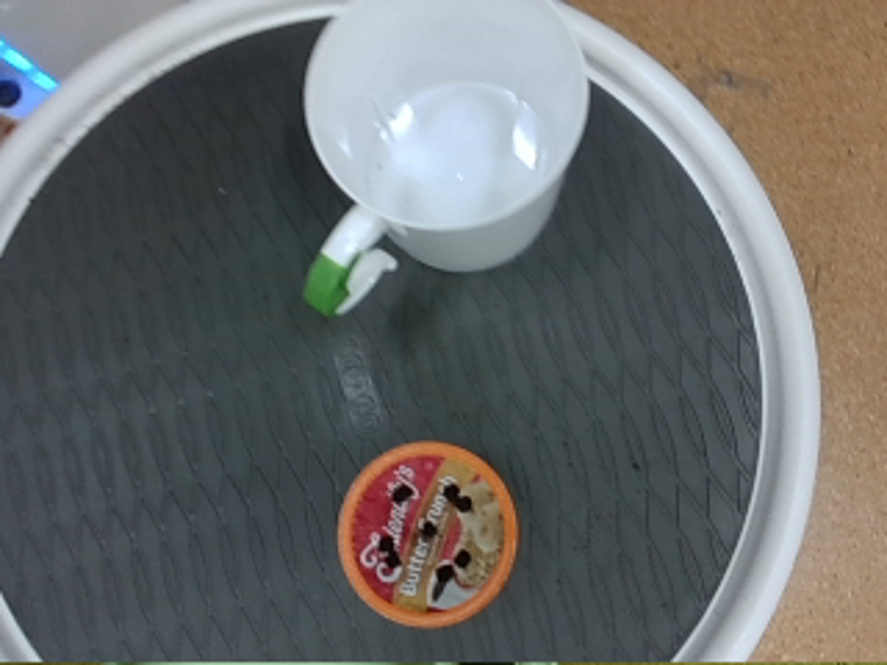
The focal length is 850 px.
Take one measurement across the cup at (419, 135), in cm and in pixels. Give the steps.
Actual span ~ 7.0 cm
Edges: (309, 135), (580, 135)
Span in pixels = 580 - 309 = 271 px
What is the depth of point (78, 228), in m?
0.304
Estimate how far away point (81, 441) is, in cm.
29.1
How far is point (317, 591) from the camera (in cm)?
28.0
